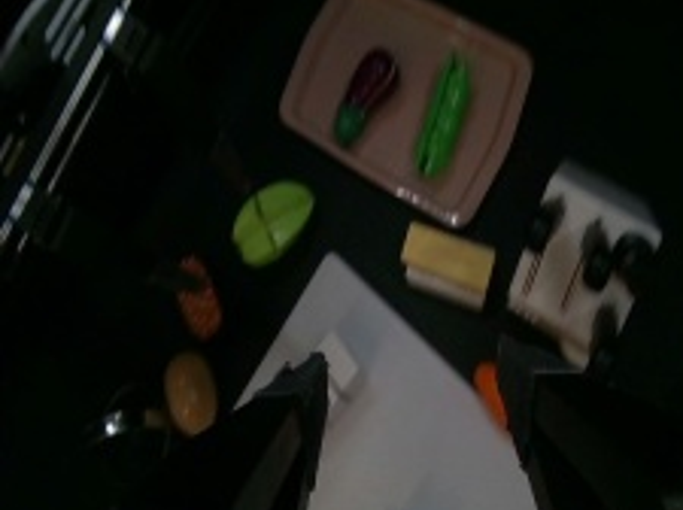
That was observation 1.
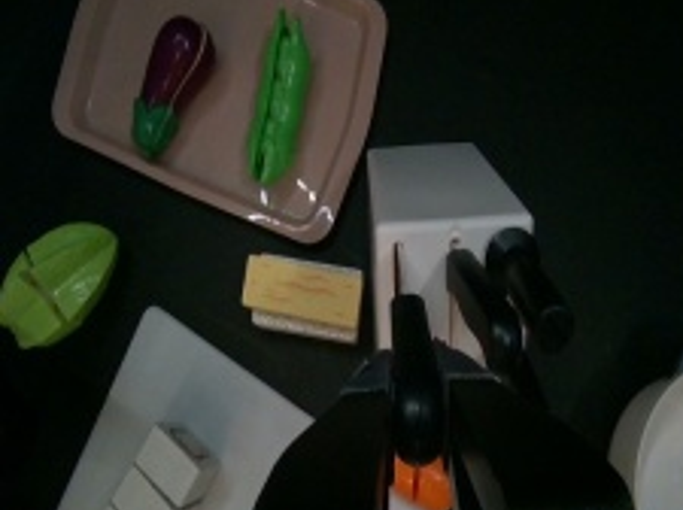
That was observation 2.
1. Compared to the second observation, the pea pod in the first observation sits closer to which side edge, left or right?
right
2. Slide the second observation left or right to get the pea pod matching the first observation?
right
